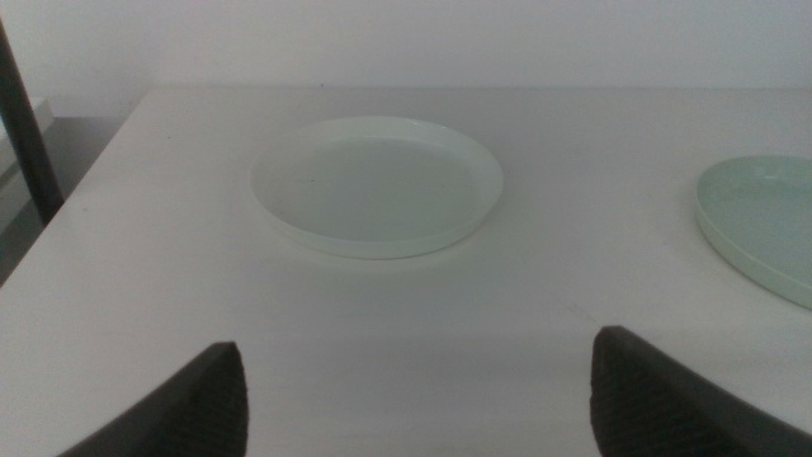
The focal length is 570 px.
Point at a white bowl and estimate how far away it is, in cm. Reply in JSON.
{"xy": [377, 184], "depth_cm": 43.9}
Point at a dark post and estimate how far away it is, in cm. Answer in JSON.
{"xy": [26, 127], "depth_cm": 37.2}
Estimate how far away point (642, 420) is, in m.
0.10
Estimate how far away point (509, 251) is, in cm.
37.9
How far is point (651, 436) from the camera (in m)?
0.10
